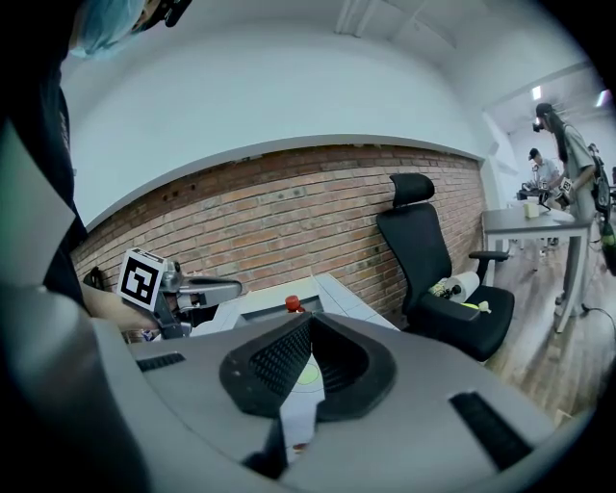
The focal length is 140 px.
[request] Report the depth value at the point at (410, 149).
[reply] 87.4 cm
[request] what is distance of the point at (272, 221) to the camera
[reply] 72.5 cm
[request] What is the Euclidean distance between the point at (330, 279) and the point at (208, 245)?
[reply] 64.6 cm
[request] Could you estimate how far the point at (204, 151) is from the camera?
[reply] 51.1 cm
